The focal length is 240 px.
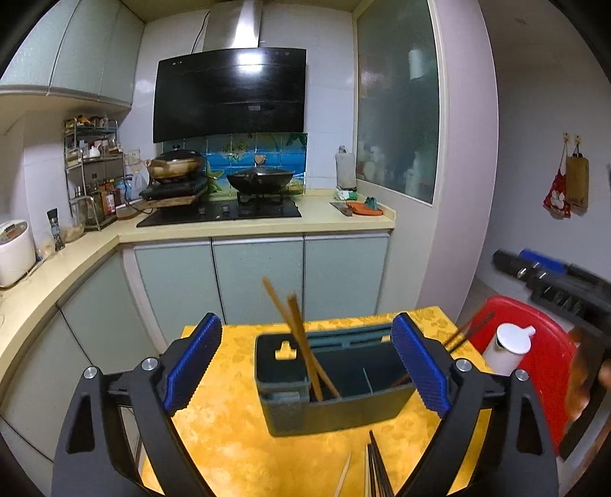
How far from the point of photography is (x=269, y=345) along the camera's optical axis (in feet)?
0.91

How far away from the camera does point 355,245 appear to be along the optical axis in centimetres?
97.0

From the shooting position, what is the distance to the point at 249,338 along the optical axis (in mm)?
472

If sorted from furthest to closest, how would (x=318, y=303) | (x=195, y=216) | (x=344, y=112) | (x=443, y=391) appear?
(x=344, y=112) → (x=318, y=303) → (x=195, y=216) → (x=443, y=391)

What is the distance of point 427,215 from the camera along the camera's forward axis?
0.73 metres

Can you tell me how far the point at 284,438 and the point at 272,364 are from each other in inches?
5.11

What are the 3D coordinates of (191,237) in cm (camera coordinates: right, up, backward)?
(-44.0, 6.4, -83.7)

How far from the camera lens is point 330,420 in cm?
25.6

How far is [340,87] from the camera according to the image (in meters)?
1.16

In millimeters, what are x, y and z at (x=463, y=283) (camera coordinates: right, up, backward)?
(676, -123, -832)

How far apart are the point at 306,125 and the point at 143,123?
1.01m

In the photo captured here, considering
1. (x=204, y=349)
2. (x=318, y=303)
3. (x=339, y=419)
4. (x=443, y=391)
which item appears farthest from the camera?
(x=318, y=303)

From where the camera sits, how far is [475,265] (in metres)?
0.81

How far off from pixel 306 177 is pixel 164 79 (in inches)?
41.72

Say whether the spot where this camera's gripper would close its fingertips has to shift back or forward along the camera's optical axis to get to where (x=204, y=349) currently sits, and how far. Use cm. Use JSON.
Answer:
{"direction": "back", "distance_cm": 3.8}

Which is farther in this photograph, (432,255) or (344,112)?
(344,112)

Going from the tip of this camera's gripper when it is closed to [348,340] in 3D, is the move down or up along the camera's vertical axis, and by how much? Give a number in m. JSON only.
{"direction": "down", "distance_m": 0.066}

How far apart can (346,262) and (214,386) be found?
0.76m

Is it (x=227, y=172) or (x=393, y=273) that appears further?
(x=227, y=172)

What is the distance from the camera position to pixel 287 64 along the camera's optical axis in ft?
3.12

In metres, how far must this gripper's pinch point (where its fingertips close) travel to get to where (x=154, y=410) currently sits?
0.09

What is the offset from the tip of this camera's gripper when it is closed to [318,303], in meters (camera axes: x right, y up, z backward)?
(0.062, -0.190, -0.930)

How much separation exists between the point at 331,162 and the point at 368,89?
51.1 centimetres

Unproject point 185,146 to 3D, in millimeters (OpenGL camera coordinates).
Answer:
(-697, 624, -1146)

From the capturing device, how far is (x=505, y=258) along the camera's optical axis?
0.451 feet

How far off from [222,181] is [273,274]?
0.70 m
